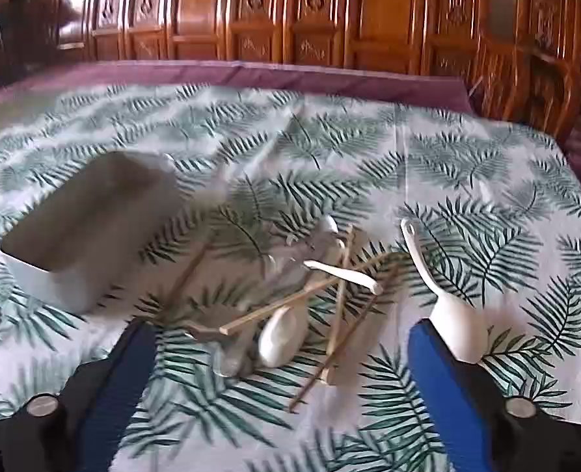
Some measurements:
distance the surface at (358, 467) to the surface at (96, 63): 1.791 metres
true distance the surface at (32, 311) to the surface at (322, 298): 0.282 metres
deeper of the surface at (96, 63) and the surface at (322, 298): the surface at (96, 63)
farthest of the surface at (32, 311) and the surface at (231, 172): the surface at (231, 172)
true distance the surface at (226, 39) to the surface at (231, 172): 1.076 metres
